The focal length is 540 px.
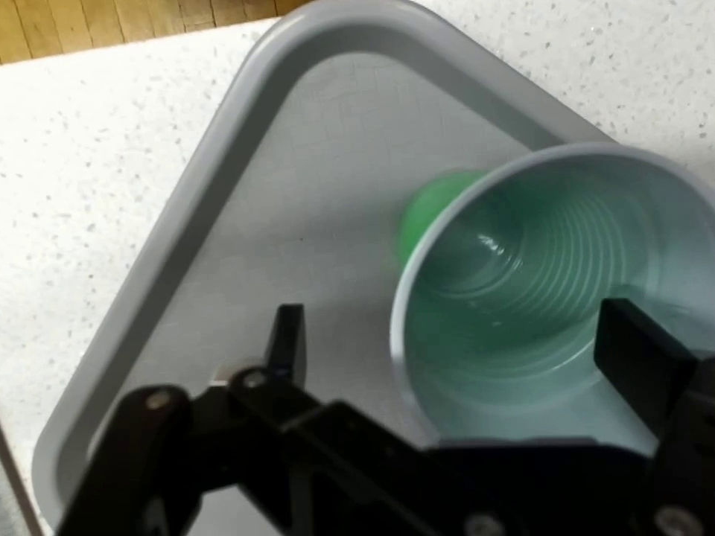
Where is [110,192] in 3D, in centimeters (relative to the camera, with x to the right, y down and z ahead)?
(-11.0, -3.4, 23.9)

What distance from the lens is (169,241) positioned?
230mm

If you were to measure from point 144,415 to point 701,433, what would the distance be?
0.10m

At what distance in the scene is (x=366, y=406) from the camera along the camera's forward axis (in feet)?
0.91

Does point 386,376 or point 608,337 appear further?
point 386,376

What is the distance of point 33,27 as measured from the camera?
0.99 meters

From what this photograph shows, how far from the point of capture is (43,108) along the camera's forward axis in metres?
0.23

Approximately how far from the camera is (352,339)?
26.5cm

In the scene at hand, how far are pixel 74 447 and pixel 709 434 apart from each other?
26.8 cm

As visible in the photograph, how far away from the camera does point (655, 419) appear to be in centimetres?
13.1

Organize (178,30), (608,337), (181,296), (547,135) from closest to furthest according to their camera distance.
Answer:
(608,337)
(547,135)
(181,296)
(178,30)

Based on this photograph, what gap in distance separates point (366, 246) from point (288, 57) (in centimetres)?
8.8

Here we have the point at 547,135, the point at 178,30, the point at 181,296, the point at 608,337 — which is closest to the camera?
the point at 608,337

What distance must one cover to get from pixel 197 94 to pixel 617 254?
0.585 ft

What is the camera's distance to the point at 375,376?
0.27m

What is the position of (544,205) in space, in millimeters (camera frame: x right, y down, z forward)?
(75, -25, 219)

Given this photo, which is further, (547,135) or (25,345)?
(25,345)

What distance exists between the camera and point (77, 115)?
0.23 meters

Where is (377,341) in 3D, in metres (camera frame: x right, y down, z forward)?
(0.010, 0.036, 0.266)

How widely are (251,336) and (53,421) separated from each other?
0.10m

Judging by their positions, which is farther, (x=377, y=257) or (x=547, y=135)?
(x=377, y=257)

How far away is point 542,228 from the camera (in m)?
0.23

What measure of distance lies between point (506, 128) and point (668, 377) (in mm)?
141
